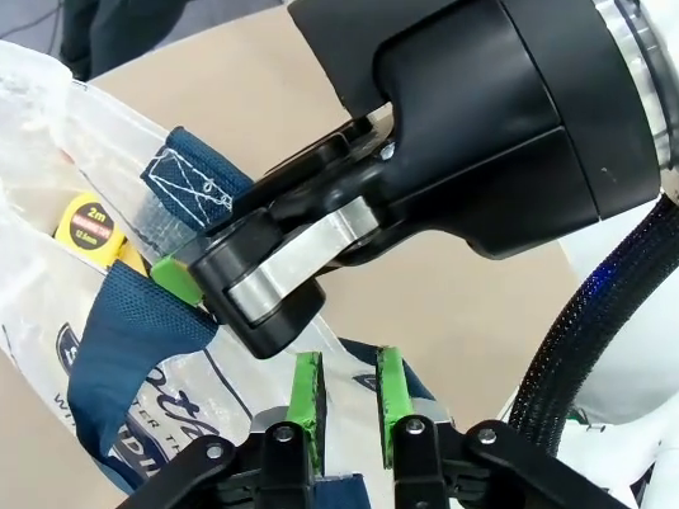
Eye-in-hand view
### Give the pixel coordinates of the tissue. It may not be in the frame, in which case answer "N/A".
N/A

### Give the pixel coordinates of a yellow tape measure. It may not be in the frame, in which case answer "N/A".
(84,224)

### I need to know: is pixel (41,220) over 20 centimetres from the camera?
yes

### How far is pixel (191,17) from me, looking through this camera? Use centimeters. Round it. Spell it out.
one hundred forty-five centimetres

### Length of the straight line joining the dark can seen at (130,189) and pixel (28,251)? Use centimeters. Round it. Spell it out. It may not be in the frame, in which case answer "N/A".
N/A

